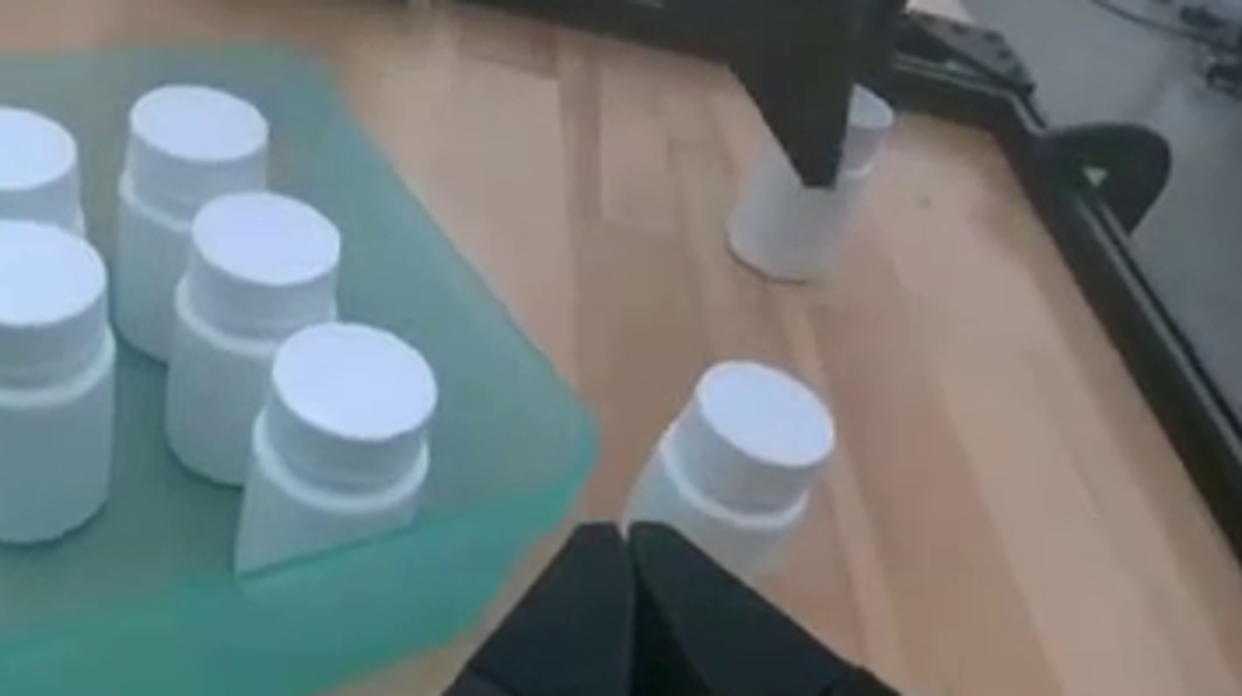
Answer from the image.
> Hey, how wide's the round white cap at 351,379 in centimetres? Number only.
3.4
